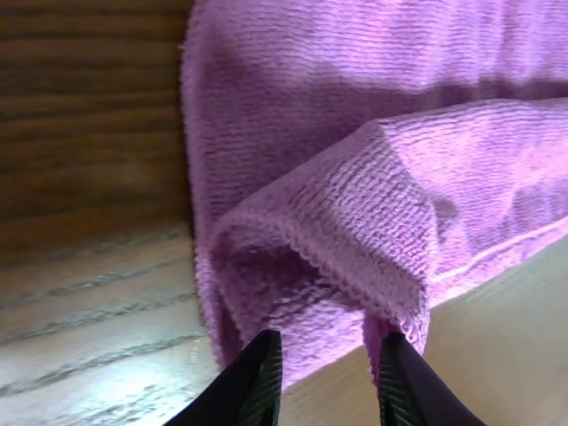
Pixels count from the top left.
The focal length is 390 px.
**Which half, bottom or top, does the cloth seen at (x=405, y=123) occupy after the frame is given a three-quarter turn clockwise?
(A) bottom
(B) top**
(B) top

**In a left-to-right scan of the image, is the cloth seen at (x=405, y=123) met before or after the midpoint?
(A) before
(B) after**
(B) after

